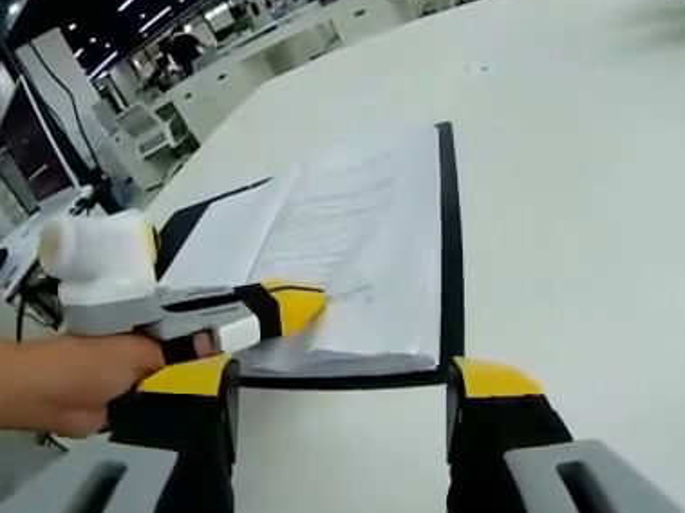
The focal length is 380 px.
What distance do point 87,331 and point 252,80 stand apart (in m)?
2.78

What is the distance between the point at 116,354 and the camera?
194mm

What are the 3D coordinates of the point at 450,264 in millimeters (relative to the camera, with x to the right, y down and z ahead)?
(80, 7, 274)

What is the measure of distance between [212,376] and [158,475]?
0.04 m

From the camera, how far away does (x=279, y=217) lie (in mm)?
425

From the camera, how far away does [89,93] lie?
11.781 feet

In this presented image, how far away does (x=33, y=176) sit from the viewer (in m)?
0.62

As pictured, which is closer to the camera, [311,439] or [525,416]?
[525,416]

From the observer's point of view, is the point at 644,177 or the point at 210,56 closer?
the point at 644,177

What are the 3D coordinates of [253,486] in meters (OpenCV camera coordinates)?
(-0.055, 0.152, 0.212)

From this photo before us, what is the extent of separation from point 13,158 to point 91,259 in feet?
2.63

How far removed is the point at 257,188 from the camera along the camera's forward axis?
20.68 inches

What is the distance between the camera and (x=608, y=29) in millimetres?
413

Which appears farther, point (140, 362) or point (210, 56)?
point (210, 56)

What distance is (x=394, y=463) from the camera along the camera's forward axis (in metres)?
0.19

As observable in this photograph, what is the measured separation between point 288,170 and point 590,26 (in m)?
0.56

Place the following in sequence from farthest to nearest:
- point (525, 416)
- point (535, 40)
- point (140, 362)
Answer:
point (535, 40), point (140, 362), point (525, 416)

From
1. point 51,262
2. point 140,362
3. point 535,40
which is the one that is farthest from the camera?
point 535,40

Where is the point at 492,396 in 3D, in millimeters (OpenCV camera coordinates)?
(39, 38, 90)

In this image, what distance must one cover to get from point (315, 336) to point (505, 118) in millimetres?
307

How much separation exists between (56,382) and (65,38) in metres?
5.74

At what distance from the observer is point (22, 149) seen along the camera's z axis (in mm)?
572

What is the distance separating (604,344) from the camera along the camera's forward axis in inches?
6.93
